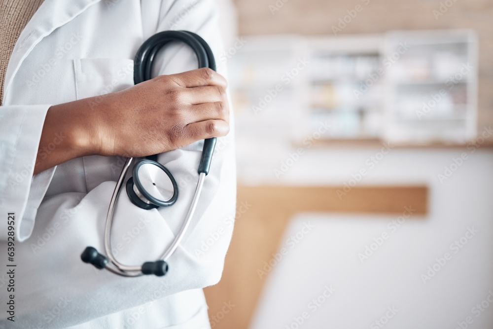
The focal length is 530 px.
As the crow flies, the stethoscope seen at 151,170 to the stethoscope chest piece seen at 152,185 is 0.02 metres.
